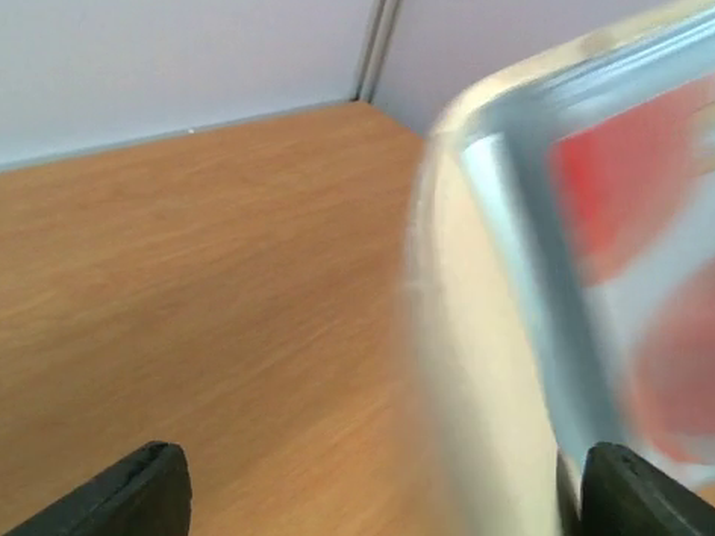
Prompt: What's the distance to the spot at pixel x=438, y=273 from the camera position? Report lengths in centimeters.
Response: 10.3 cm

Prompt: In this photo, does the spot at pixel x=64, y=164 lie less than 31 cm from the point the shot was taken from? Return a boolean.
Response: False

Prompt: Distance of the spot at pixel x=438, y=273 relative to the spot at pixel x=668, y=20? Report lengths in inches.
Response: 2.1 in

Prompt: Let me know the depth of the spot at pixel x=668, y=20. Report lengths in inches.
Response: 3.4 in

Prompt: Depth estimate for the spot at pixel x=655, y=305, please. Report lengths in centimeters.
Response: 10.1 cm

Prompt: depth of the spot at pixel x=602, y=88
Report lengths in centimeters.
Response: 8.6 cm

